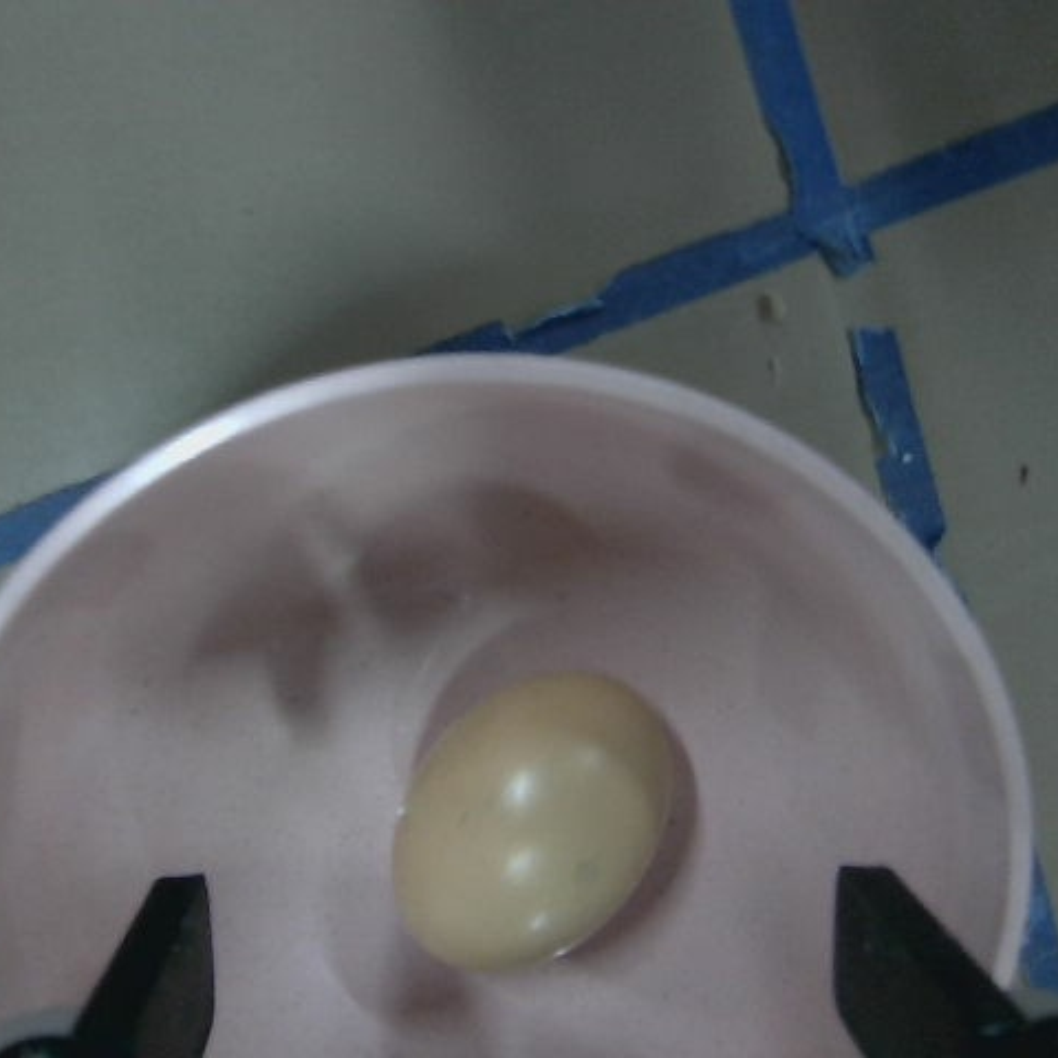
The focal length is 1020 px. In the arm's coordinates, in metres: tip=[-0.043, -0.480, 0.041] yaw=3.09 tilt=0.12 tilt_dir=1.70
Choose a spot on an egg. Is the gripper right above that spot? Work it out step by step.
Egg: pixel (534, 810)
Spot straight below the gripper: (508, 859)
Offset right in the picture ~ 0.005 m
Offset up in the picture ~ 0.008 m
Picture right, in the arm's axes = (cos(yaw), sin(yaw)) = (cos(3.09), sin(3.09)) = (-0.999, 0.052)
Picture up, in the arm's axes = (-sin(yaw), cos(yaw)) = (-0.052, -0.999)
Move = offset right * picture right + offset up * picture up = 0.005 * (-0.999, 0.052) + 0.008 * (-0.052, -0.999) = (-0.005, -0.008) m
New position = tip + move = (-0.043, -0.480) + (-0.005, -0.008) = (-0.048, -0.488) m
Distance to move = sqrt((-0.005)**2 + (-0.008)**2) = 0.009 m
Lined up (within 0.02 m)? 0.009 < 0.02, so yes
